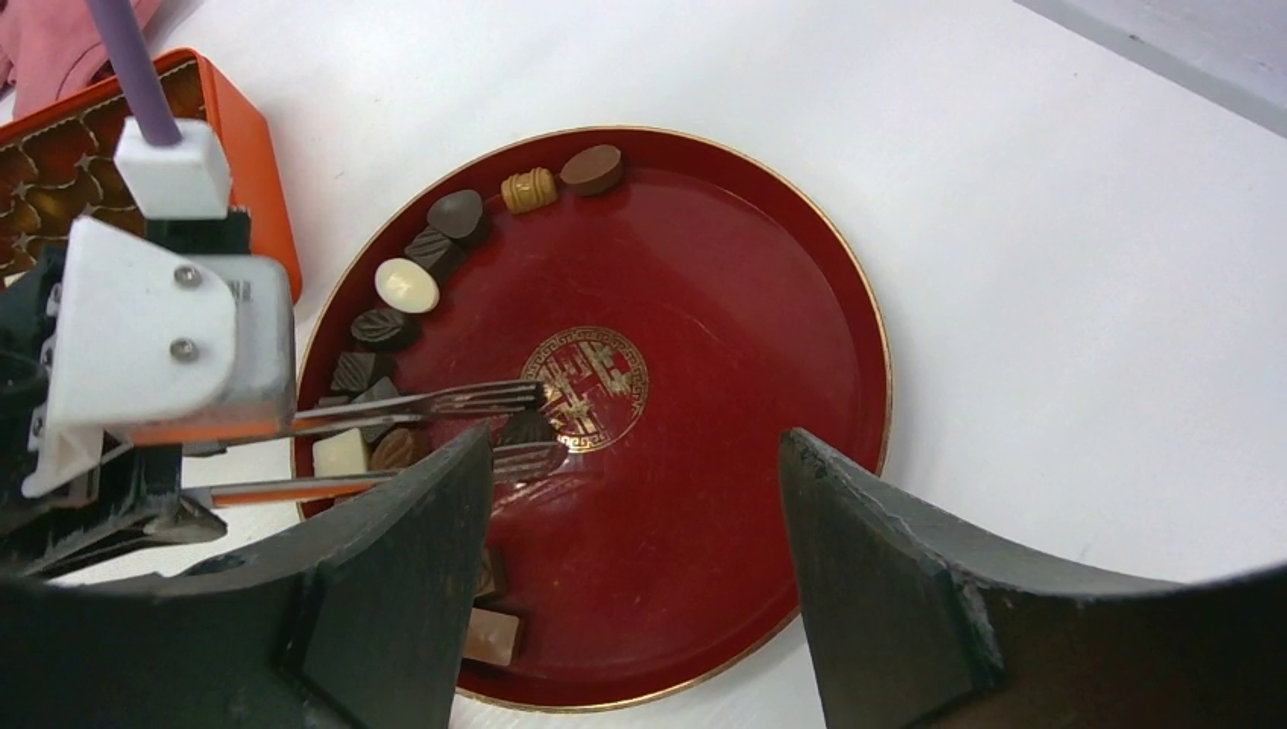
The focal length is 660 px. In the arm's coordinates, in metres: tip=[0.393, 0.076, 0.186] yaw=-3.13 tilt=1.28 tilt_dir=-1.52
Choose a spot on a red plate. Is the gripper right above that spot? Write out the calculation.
Red plate: pixel (668, 295)
Where the gripper would land: (686, 539)
Offset right in the picture ~ -0.007 m
Offset up in the picture ~ 0.129 m
Picture right, in the arm's axes = (cos(yaw), sin(yaw)) = (cos(-3.13), sin(-3.13)) = (-1.000, -0.012)
Picture up, in the arm's axes = (-sin(yaw), cos(yaw)) = (0.012, -1.000)
Move = offset right * picture right + offset up * picture up = -0.007 * (-1.000, -0.012) + 0.129 * (0.012, -1.000) = (0.009, -0.129) m
New position = tip + move = (0.393, 0.076) + (0.009, -0.129) = (0.402, -0.053) m
Distance to move = sqrt(0.009**2 + (-0.129)**2) = 0.129 m
Lined up (within 0.02 m)? 0.129 >= 0.02, so no
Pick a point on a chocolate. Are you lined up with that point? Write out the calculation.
Chocolate: pixel (592, 173)
Where the gripper would land: (686, 539)
Offset right in the picture ~ -0.047 m
Offset up in the picture ~ 0.203 m
Picture right, in the arm's axes = (cos(yaw), sin(yaw)) = (cos(-3.13), sin(-3.13)) = (-1.000, -0.012)
Picture up, in the arm's axes = (-sin(yaw), cos(yaw)) = (0.012, -1.000)
Move = offset right * picture right + offset up * picture up = -0.047 * (-1.000, -0.012) + 0.203 * (0.012, -1.000) = (0.049, -0.202) m
New position = tip + move = (0.393, 0.076) + (0.049, -0.202) = (0.442, -0.126) m
Distance to move = sqrt(0.049**2 + (-0.202)**2) = 0.208 m
Lined up (within 0.02 m)? 0.208 >= 0.02, so no
